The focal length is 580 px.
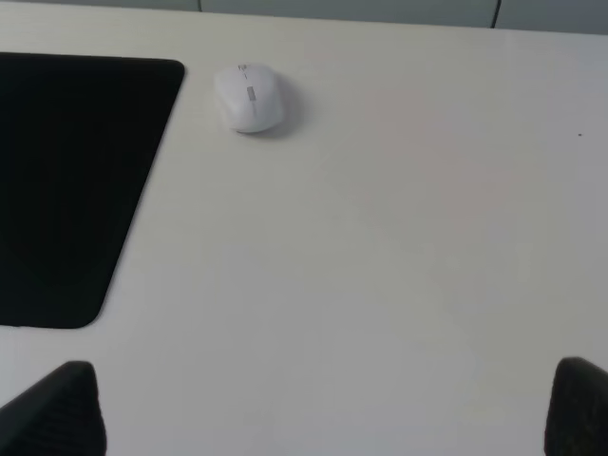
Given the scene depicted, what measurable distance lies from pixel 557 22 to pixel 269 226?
0.452m

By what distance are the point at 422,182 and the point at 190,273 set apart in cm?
21.1

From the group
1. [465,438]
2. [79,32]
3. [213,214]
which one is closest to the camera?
[465,438]

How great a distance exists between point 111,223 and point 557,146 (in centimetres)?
39.5

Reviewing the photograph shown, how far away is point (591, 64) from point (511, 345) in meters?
0.345

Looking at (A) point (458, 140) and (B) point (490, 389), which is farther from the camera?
(A) point (458, 140)

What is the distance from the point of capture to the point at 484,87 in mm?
576

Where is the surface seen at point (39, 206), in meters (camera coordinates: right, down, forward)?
(-0.220, -0.018, 0.483)

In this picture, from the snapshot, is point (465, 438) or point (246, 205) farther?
point (246, 205)

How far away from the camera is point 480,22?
689mm

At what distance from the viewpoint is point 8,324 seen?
1.388ft

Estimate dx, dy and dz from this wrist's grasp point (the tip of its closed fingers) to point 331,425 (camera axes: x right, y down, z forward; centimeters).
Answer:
(1.4, 9.9, 26.1)

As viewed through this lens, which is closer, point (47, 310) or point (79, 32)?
point (47, 310)

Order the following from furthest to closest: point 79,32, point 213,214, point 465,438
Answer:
point 79,32
point 213,214
point 465,438

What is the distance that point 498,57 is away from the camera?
0.606m

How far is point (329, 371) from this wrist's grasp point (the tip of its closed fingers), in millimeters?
290

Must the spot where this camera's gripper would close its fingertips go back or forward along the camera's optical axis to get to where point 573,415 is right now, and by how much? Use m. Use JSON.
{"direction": "back", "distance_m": 0.028}

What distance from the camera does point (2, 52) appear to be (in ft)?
1.992

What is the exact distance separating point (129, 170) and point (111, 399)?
0.429 m

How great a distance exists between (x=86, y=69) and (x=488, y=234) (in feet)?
1.391

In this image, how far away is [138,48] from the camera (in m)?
0.616

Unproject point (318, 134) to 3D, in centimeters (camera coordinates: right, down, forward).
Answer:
(1.2, -8.8, 53.8)

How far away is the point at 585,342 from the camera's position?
415 millimetres

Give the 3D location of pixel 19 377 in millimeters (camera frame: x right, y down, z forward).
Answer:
(-196, 102, 399)

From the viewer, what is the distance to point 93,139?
1.744ft

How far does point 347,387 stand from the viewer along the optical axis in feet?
1.297

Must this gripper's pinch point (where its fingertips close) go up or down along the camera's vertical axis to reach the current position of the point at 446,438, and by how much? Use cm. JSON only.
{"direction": "down", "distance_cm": 10.5}
